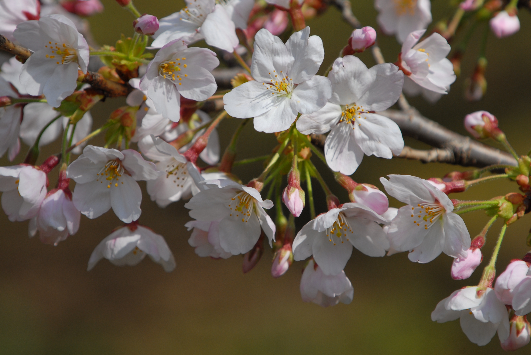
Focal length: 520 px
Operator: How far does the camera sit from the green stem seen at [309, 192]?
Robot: 7.2 inches.
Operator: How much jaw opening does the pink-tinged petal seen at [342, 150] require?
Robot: 0.5 inches.
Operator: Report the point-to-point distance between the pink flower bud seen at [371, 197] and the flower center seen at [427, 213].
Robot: 0.9 inches.
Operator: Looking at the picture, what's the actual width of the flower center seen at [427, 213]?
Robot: 0.4 inches.
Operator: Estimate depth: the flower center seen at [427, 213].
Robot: 6.7 inches.
